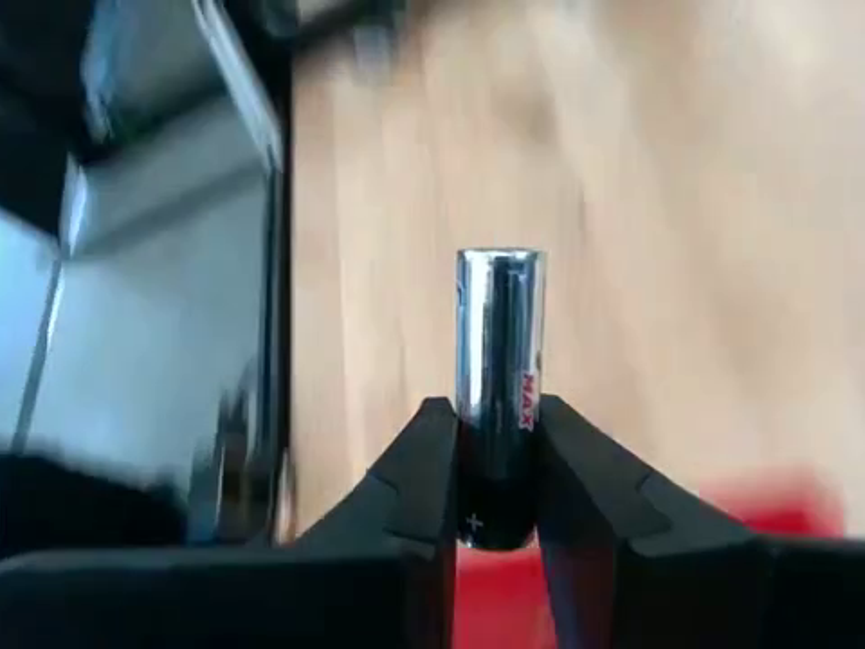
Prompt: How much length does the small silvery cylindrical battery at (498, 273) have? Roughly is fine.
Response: 5 centimetres

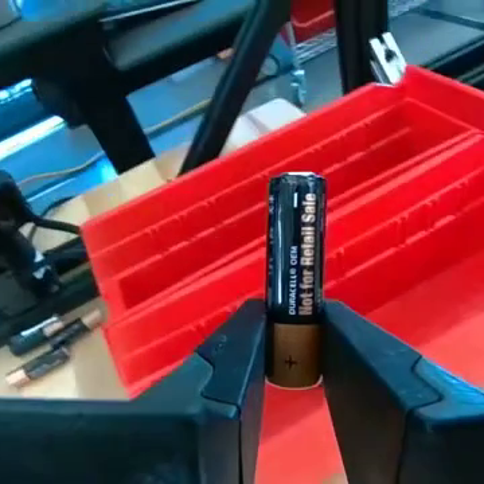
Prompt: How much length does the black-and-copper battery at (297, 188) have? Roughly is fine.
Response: 5 centimetres

